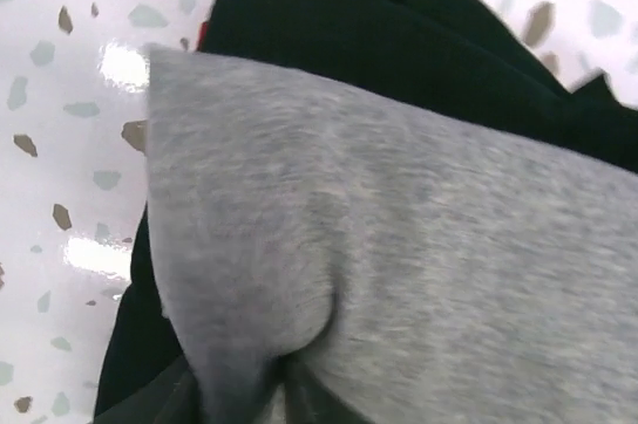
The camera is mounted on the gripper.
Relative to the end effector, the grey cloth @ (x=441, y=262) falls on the right.
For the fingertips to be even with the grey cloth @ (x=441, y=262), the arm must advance 18 mm.
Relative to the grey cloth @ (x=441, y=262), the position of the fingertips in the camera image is lower.
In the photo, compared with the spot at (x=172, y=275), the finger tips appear lower.
